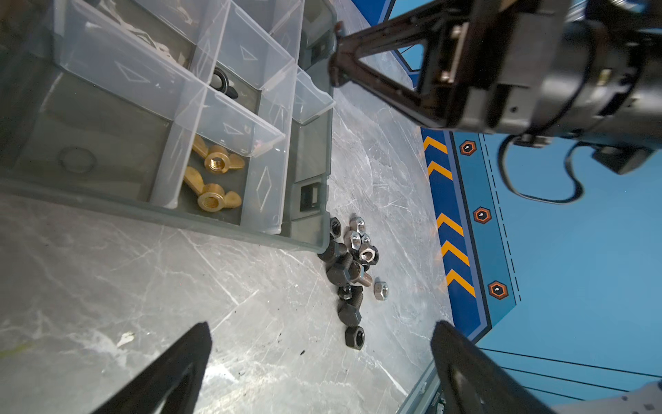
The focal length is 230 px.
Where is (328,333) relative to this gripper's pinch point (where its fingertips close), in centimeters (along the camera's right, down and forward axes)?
(0.7, 8.9, 17.0)

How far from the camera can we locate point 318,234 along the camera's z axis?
21.8cm

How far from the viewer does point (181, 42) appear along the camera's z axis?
190 millimetres

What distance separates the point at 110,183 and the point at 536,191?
839 mm

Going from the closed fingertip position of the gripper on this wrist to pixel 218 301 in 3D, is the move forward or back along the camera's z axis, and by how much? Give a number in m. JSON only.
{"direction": "forward", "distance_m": 0.085}

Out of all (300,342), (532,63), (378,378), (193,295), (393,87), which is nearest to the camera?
(532,63)

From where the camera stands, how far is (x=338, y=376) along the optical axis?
0.26m

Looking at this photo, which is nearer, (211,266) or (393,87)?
(393,87)

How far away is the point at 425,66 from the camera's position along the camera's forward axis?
149 millimetres

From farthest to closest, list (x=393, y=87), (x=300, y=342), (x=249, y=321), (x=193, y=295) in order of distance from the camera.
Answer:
(x=300, y=342) → (x=249, y=321) → (x=193, y=295) → (x=393, y=87)

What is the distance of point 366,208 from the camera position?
1.246 feet

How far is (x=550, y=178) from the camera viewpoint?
0.60 meters

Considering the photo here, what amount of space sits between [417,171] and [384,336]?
1.340 ft

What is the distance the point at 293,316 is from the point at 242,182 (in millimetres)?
131

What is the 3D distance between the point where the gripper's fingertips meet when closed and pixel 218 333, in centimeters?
12.0

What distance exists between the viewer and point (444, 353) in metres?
0.09

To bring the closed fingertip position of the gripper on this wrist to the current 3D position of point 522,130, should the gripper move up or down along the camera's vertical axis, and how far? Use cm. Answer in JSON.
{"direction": "up", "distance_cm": 8.4}

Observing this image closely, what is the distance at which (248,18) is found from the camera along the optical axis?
0.569 feet

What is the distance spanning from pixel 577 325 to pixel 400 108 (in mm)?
760

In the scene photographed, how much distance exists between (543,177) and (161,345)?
829 millimetres

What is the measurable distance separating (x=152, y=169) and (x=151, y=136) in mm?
22

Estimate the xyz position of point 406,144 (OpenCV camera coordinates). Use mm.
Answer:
(209, -136, 585)

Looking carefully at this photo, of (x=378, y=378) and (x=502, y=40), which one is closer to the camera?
(x=502, y=40)

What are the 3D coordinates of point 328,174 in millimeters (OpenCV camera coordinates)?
(5, -26, 233)

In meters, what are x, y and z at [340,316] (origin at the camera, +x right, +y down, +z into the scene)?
(0.021, 0.127, 0.277)

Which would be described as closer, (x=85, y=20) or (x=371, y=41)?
(x=85, y=20)

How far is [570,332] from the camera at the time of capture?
0.56 meters
